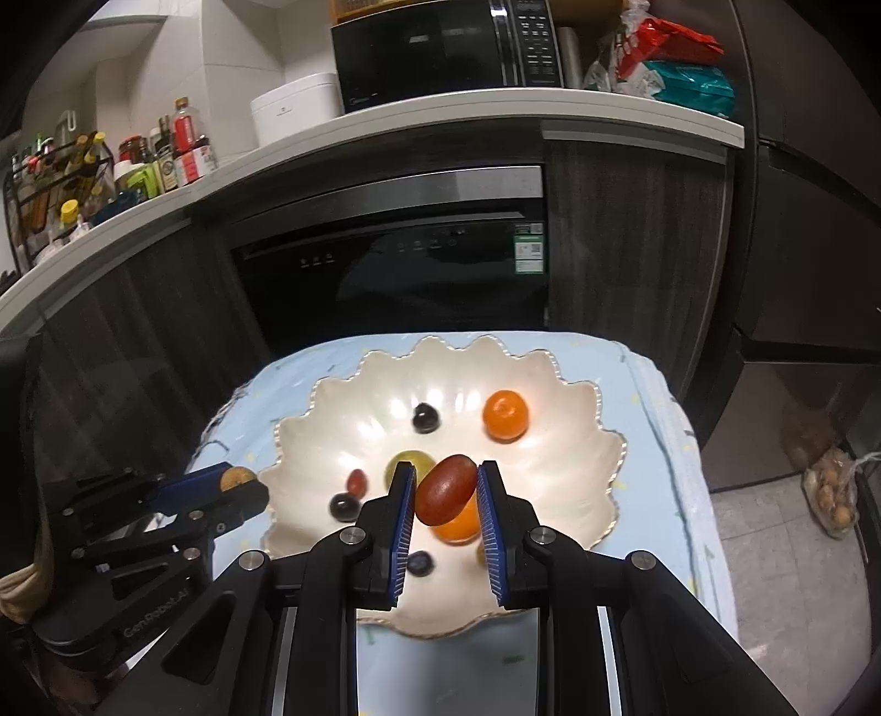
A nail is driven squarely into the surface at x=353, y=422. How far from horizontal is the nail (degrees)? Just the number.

40

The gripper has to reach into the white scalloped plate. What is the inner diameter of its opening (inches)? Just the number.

10

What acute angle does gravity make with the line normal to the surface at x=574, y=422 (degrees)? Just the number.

55

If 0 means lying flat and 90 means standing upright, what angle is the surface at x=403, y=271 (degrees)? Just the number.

89

